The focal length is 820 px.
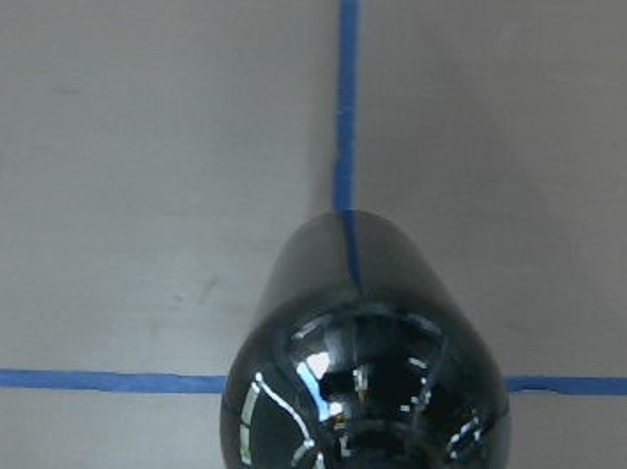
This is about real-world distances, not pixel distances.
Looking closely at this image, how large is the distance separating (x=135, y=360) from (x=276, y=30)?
0.191 m

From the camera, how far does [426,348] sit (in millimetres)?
189

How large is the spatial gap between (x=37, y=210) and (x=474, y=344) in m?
0.299

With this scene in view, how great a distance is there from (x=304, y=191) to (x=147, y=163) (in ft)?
0.276

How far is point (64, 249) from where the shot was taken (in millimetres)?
434

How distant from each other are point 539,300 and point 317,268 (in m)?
0.236

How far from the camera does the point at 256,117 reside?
42.7 cm

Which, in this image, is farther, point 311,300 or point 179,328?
point 179,328

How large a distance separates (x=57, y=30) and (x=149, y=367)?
0.184 metres

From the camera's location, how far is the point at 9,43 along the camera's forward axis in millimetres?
422

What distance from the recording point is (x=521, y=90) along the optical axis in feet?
1.401

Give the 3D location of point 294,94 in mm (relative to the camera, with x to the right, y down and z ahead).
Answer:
(-10, -73, 426)

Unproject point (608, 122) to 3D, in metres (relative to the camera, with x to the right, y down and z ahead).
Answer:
(0.155, -0.059, 0.429)

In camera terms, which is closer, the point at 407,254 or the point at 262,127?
the point at 407,254

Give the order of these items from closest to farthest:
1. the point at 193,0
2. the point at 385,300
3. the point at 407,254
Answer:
1. the point at 385,300
2. the point at 407,254
3. the point at 193,0

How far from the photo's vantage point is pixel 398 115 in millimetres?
428

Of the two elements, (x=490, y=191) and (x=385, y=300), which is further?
(x=490, y=191)

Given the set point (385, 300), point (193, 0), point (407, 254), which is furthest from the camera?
point (193, 0)

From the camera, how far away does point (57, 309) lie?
438 millimetres

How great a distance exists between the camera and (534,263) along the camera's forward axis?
437mm

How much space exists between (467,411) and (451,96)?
267 mm

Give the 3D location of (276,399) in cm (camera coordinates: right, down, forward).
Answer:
(-0.8, 3.8, 18.7)

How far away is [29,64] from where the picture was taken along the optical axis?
42.3 cm
